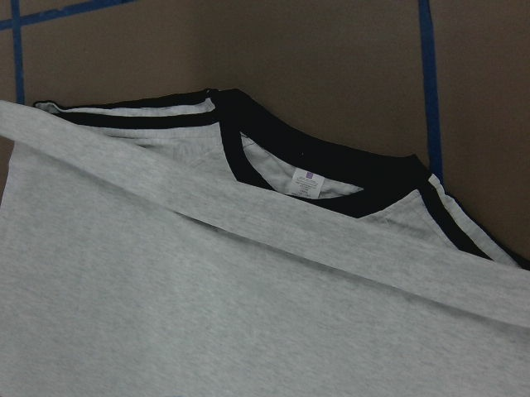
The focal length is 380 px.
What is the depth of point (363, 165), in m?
0.311
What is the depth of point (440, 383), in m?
0.292
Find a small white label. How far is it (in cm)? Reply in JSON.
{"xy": [306, 184], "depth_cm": 32.2}
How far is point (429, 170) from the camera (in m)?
0.301
